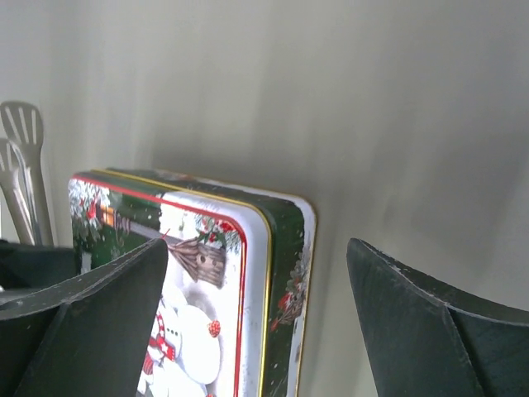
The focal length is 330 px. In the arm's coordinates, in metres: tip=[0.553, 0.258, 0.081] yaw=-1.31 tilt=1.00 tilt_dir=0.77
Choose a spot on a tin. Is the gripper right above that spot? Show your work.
Tin: at (226, 339)
Going straight down, the gripper lands at: (256, 245)
Gap right in the image ≈ -0.010 m
Gap up in the image ≈ -0.044 m
Image right, in the arm's axes = (cos(yaw), sin(yaw)) = (cos(-1.31), sin(-1.31)) = (0.258, -0.966)
Image up, in the arm's axes = (-sin(yaw), cos(yaw)) = (0.966, 0.258)
Move = gap right × image right + gap up × image up = -0.010 × (0.258, -0.966) + (-0.044) × (0.966, 0.258) = (-0.045, -0.002) m
Goal = tip + move = (0.553, 0.258) + (-0.045, -0.002) = (0.508, 0.256) m
Length of the move = √((-0.045)² + (-0.002)²) = 0.045 m
Lined up (within 0.02 m)? 0.045 ≥ 0.02, so no
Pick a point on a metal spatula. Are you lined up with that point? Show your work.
Metal spatula: at (21, 116)
Going straight down, the gripper lands at: (256, 245)
Gap right in the image ≈ -0.408 m
Gap up in the image ≈ 0.113 m
Image right, in the arm's axes = (cos(yaw), sin(yaw)) = (cos(-1.31), sin(-1.31)) = (0.258, -0.966)
Image up, in the arm's axes = (-sin(yaw), cos(yaw)) = (0.966, 0.258)
Move = gap right × image right + gap up × image up = -0.408 × (0.258, -0.966) + 0.113 × (0.966, 0.258) = (0.004, 0.423) m
Goal = tip + move = (0.553, 0.258) + (0.004, 0.423) = (0.557, 0.681) m
Length of the move = √(0.004² + 0.423²) = 0.423 m
Lined up (within 0.02 m)? 0.423 ≥ 0.02, so no
